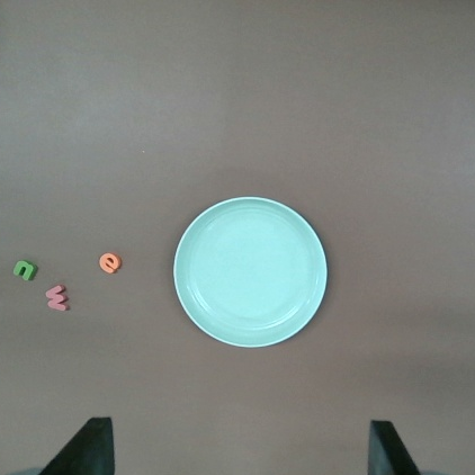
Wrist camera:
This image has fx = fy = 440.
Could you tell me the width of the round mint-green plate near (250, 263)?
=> 19.6 centimeters, roughly.
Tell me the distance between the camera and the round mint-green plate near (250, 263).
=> I'd estimate 58.3 centimeters.
